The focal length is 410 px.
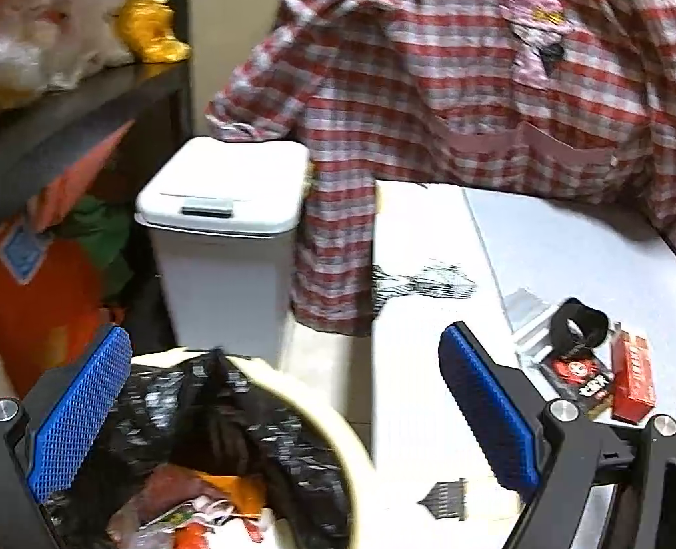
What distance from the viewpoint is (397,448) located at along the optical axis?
0.289m

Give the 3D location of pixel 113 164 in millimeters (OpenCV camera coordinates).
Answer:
(-361, -170, 573)

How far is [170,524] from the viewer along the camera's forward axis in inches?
15.31

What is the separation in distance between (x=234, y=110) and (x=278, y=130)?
2.88 inches

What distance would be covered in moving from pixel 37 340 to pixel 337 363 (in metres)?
0.482

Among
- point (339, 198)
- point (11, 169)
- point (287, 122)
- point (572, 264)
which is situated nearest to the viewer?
point (11, 169)

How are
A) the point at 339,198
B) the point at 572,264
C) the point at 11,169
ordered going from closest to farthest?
the point at 11,169
the point at 572,264
the point at 339,198

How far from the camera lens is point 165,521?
0.390 meters

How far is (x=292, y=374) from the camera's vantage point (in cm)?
68.1

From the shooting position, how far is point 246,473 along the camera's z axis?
40.4cm

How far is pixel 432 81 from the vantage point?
534mm

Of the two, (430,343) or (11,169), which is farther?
(430,343)

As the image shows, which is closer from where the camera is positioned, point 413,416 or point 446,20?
point 413,416

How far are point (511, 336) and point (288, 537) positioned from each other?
318mm

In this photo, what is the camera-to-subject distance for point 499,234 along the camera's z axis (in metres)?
0.508

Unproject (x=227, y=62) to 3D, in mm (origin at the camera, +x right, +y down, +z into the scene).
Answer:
(-165, -321, 552)

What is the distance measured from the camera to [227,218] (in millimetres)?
429

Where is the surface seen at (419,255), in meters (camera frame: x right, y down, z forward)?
(0.090, -0.019, 0.447)

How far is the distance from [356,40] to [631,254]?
51.6 cm

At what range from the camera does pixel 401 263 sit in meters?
0.437

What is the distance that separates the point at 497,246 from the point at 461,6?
0.343 m

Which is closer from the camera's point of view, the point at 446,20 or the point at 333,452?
the point at 333,452

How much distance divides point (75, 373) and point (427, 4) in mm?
606
